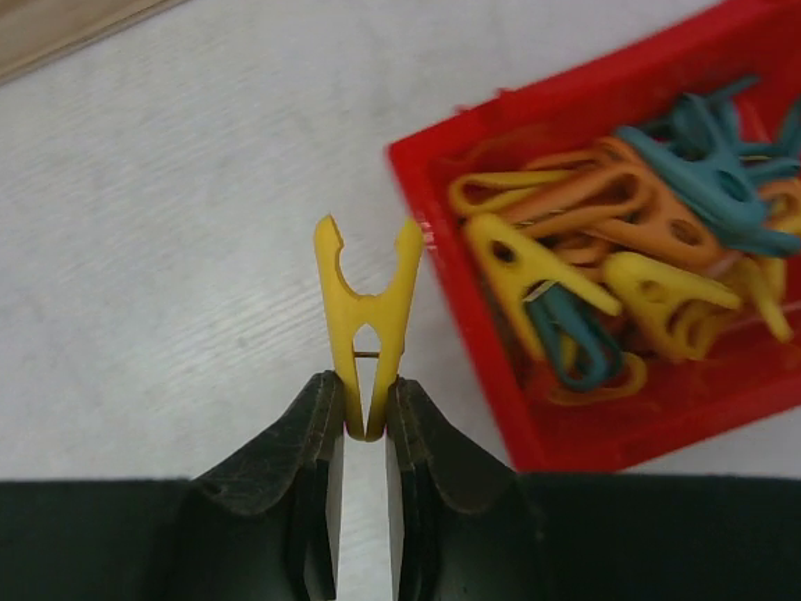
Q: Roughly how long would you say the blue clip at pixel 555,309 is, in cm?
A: Approximately 3.5cm.
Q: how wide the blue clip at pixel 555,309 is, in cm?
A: Approximately 2.0cm.
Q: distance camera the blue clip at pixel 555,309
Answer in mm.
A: Approximately 178mm.
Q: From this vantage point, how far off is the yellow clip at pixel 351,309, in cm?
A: Approximately 13.7cm.
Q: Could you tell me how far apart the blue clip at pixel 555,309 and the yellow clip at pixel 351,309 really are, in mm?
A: Approximately 76mm.
